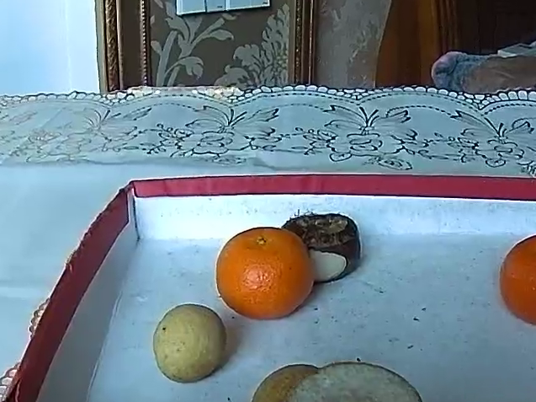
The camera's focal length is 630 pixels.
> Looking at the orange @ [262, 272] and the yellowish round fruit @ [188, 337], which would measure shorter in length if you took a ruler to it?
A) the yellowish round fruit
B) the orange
A
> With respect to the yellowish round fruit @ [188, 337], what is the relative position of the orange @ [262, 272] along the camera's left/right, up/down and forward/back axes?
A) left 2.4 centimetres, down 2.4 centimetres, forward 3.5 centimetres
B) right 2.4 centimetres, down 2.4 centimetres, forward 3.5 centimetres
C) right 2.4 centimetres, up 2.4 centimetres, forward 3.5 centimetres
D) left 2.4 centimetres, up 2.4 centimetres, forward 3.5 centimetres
C
